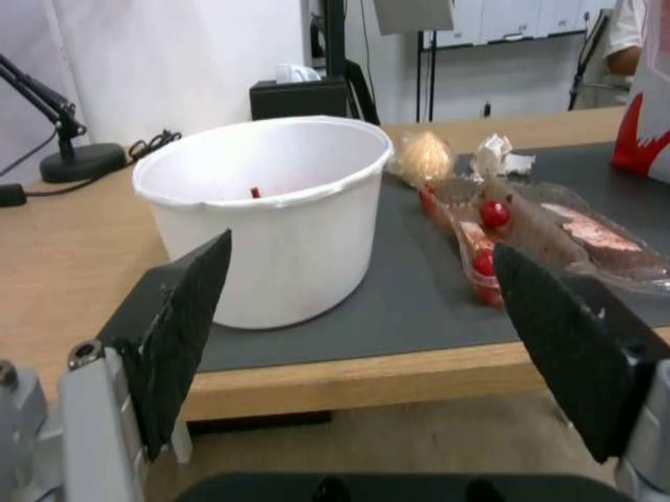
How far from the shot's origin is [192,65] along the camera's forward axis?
0.791m

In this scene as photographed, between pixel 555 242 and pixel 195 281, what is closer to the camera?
pixel 195 281

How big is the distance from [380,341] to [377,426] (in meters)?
0.984

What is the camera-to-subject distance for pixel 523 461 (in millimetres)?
1051

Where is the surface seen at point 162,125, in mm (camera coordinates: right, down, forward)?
(-420, -235, 831)

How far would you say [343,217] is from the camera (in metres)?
0.268

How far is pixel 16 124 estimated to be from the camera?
777 millimetres

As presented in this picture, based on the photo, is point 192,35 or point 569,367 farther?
point 192,35

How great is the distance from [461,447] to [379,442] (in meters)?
0.265

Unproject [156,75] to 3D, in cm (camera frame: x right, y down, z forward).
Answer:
(-41.7, -31.4, 79.4)

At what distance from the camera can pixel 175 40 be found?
772 mm

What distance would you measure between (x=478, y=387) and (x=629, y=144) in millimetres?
437

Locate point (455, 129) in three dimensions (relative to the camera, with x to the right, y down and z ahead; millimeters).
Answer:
(278, -213, 774)

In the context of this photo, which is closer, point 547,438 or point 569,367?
point 569,367

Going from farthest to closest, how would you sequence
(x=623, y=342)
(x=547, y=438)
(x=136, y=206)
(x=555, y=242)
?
(x=547, y=438), (x=136, y=206), (x=555, y=242), (x=623, y=342)

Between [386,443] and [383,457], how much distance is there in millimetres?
43

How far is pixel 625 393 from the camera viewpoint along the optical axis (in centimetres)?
7.5

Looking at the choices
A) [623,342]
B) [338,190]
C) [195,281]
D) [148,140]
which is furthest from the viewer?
[148,140]

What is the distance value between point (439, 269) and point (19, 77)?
2.539 ft

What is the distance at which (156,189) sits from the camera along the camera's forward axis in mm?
300

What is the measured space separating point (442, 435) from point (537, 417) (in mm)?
344

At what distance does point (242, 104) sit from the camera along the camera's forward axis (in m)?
0.824

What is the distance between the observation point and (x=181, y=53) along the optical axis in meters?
0.781
